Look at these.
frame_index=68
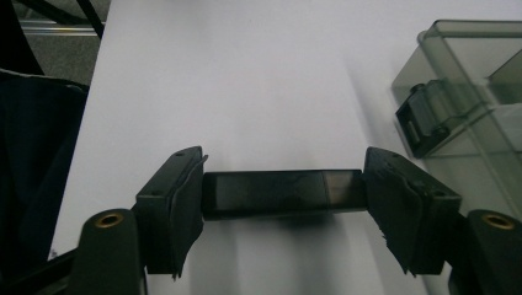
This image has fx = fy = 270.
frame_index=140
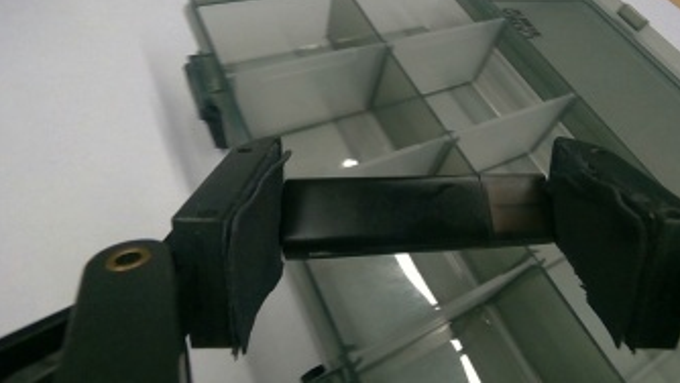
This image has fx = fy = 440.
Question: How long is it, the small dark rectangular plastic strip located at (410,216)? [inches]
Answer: 2.1 inches

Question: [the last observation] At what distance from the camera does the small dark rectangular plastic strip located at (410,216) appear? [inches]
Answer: 3.3 inches

